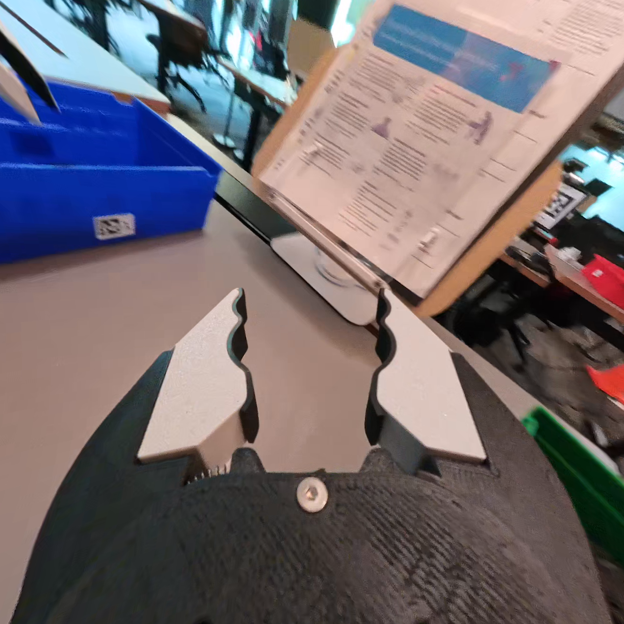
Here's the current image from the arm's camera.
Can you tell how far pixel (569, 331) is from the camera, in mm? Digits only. 3136
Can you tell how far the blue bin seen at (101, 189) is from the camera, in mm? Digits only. 269
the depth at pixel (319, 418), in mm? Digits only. 283
